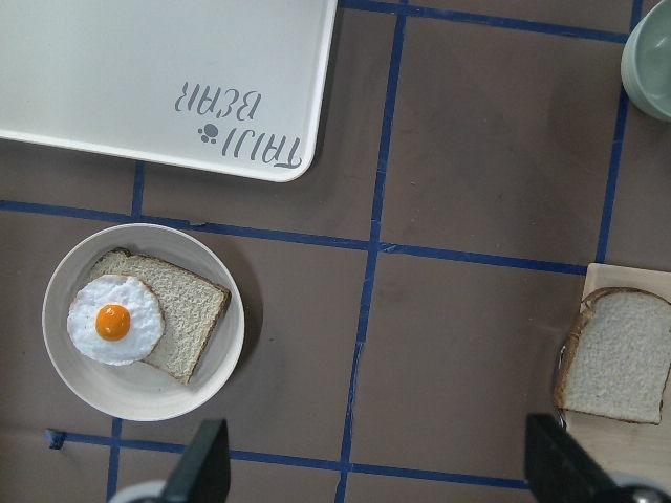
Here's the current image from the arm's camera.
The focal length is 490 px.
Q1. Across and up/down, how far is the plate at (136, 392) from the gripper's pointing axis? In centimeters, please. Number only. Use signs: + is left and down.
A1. (22.3, 12.8)

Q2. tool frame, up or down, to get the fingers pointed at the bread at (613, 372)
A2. down

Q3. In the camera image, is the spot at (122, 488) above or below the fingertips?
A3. below

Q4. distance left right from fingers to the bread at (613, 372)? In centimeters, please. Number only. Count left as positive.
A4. -27.2

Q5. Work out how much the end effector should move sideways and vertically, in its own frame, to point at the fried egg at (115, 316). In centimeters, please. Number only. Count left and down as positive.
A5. (22.9, 4.1)

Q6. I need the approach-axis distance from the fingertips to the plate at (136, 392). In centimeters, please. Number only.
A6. 33.7

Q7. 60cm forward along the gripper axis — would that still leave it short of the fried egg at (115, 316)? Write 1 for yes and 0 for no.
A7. 0

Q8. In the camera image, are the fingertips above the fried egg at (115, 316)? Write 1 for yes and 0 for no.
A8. 0

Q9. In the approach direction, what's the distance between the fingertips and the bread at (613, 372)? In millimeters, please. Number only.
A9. 334

